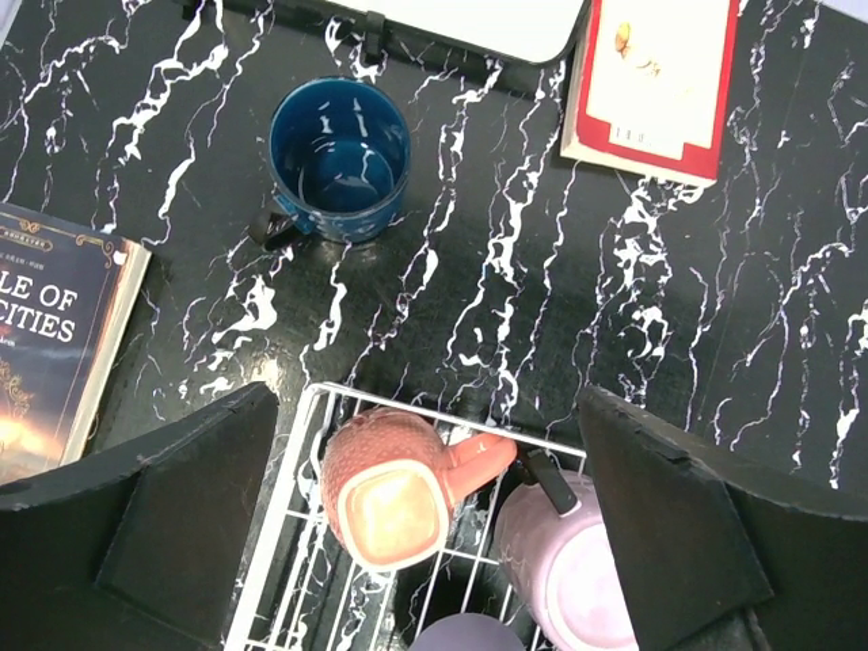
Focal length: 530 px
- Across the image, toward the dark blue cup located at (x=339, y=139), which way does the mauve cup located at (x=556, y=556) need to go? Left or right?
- left
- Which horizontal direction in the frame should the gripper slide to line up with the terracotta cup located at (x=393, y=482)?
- left
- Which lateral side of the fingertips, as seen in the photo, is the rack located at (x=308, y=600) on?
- left
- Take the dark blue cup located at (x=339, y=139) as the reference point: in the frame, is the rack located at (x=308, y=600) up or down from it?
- down
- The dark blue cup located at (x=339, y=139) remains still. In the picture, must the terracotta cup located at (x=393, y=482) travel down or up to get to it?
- up
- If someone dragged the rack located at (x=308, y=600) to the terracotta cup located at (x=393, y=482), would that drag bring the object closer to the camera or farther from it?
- closer
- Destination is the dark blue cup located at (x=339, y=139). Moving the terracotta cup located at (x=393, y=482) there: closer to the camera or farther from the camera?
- farther
